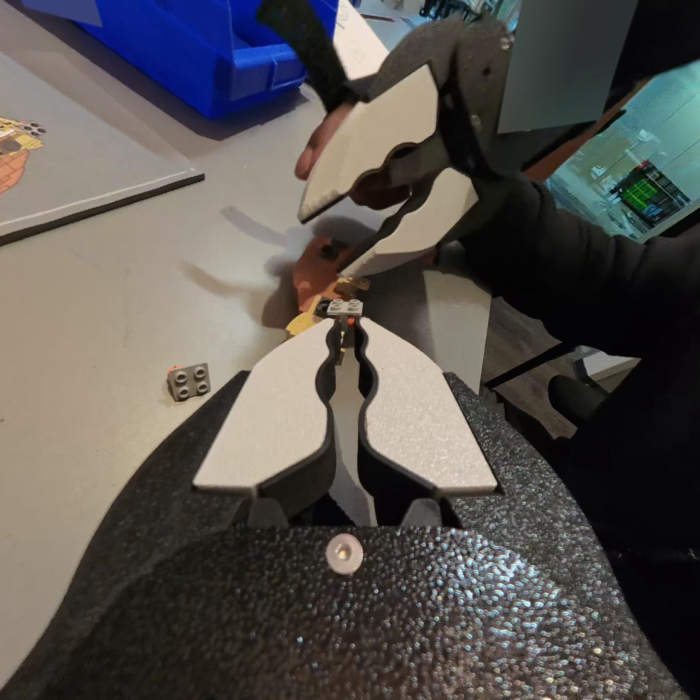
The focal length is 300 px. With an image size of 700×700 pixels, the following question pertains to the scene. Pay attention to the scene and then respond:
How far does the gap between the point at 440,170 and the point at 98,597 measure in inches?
7.53

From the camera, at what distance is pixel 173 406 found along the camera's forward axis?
13.8 cm

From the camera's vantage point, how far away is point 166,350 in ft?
0.49

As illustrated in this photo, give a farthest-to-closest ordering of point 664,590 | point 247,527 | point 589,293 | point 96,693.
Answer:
point 589,293
point 664,590
point 247,527
point 96,693

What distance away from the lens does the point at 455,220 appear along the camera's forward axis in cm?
16.6

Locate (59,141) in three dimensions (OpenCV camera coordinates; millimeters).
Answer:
(-168, -122, 174)

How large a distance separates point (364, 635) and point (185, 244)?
20.3cm

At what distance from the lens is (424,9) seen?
3979mm

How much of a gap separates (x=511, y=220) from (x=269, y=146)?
0.23 metres

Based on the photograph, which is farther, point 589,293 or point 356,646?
point 589,293

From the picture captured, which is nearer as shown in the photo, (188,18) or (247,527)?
(247,527)

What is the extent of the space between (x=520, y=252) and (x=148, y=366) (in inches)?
12.54

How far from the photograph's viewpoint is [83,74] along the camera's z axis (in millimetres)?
209

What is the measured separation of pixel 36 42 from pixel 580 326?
1.716ft

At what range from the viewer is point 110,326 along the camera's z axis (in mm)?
142

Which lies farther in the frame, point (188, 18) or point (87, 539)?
point (188, 18)

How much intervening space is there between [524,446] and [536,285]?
0.30 meters

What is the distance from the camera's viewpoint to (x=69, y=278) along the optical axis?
0.472ft

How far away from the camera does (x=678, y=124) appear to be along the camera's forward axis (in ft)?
9.23

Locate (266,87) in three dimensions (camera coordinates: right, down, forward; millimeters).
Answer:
(-75, -236, 268)

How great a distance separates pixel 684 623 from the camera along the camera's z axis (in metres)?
0.17

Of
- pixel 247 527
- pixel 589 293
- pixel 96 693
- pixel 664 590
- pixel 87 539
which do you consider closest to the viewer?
pixel 96 693

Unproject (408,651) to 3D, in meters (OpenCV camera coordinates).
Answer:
(0.008, 0.039, 0.040)
